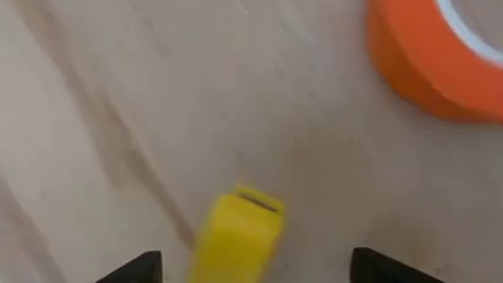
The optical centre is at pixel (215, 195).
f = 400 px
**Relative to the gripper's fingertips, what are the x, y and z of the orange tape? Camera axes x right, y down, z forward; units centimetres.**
(4.0, -4.1, -2.9)

